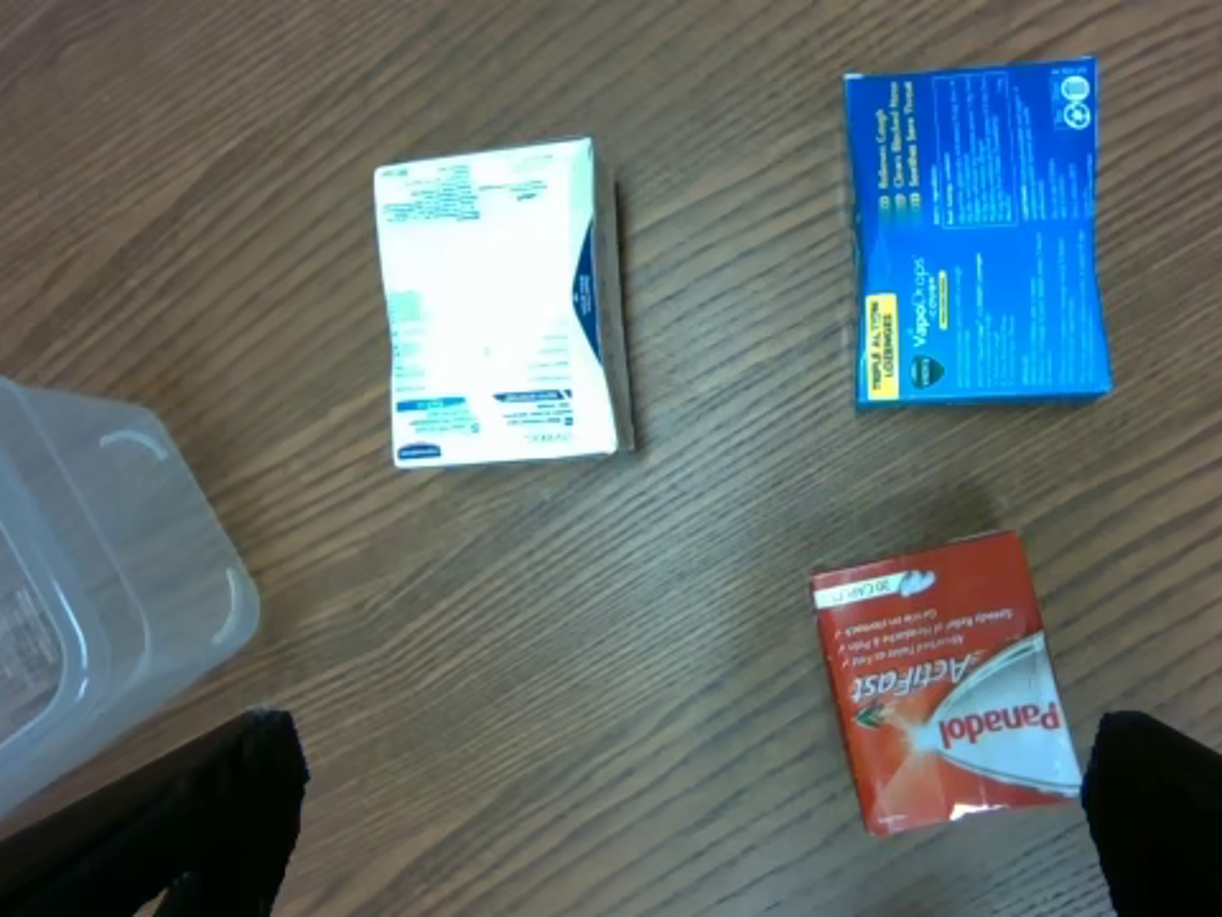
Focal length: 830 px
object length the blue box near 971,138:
0.112 m
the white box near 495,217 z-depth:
0.287 m
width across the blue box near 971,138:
0.075 m
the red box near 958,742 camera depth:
0.267 m
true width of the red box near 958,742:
0.069 m
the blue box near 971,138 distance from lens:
0.273 m
